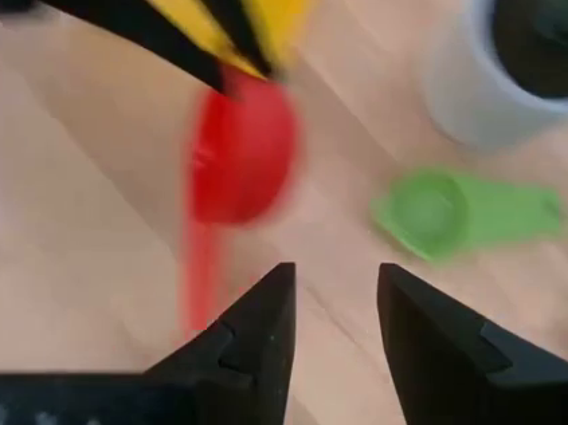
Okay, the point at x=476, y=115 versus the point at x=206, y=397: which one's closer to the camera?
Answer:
the point at x=206, y=397
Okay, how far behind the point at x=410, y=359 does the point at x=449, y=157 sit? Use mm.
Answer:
About 196 millimeters.
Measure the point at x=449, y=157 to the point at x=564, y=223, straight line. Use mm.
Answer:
~90 millimeters
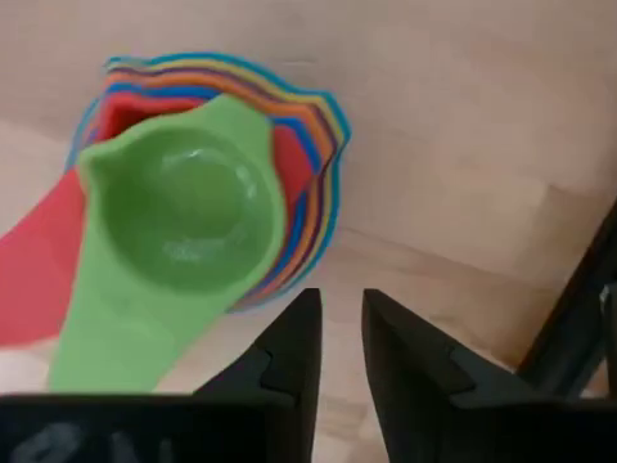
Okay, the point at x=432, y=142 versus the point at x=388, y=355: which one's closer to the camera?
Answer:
the point at x=388, y=355
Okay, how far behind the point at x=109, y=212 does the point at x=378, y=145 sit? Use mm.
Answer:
About 65 millimeters.
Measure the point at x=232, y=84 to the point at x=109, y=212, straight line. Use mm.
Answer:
~49 millimeters
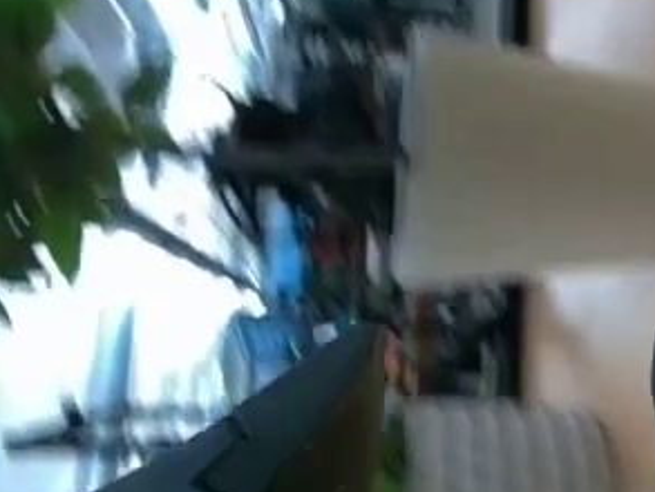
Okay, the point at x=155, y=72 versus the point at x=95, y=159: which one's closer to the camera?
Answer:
the point at x=95, y=159
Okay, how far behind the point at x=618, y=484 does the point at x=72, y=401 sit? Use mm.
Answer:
About 3488 millimeters.
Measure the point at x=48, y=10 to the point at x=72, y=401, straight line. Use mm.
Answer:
~3844 millimeters
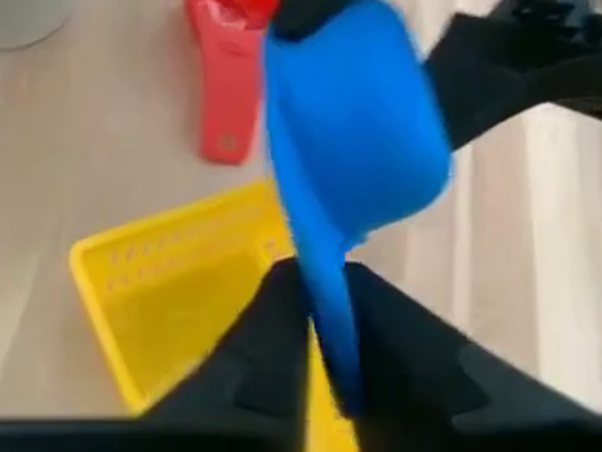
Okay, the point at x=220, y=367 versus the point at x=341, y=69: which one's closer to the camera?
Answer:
the point at x=220, y=367
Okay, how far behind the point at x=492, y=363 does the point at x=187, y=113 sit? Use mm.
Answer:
About 269 millimeters.
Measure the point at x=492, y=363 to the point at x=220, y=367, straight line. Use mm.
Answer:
~32 millimeters
